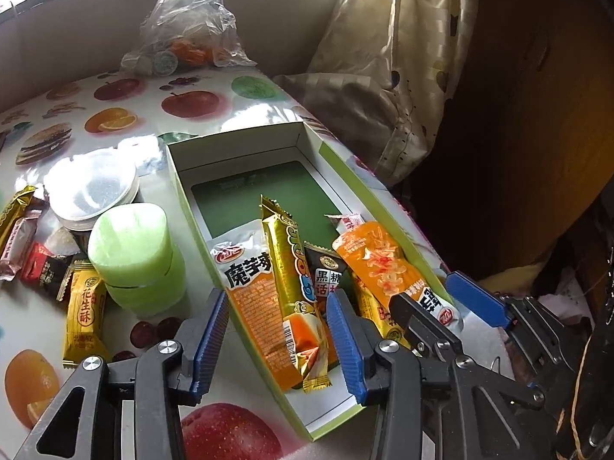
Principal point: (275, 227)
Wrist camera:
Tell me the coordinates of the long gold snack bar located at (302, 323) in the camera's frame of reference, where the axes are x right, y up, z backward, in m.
(0.016, -0.054, -0.146)
